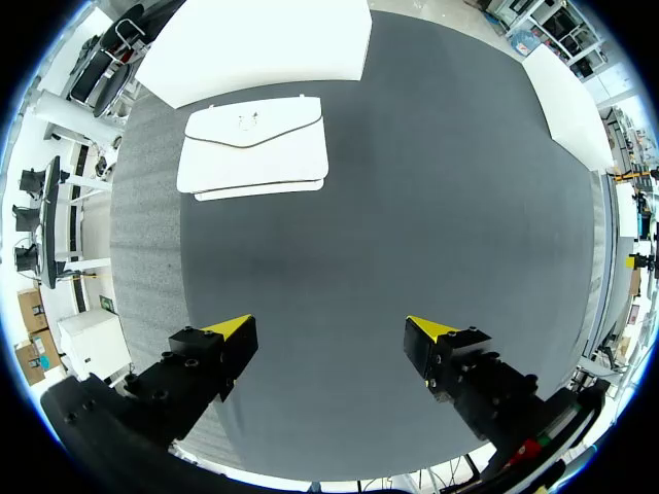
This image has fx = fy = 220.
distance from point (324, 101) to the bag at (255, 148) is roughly 15.9 centimetres
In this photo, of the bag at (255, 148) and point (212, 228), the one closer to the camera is the bag at (255, 148).
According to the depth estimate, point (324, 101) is 30.6 centimetres from the camera.
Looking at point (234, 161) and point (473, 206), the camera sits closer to point (234, 161).
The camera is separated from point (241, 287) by 31.8 centimetres.
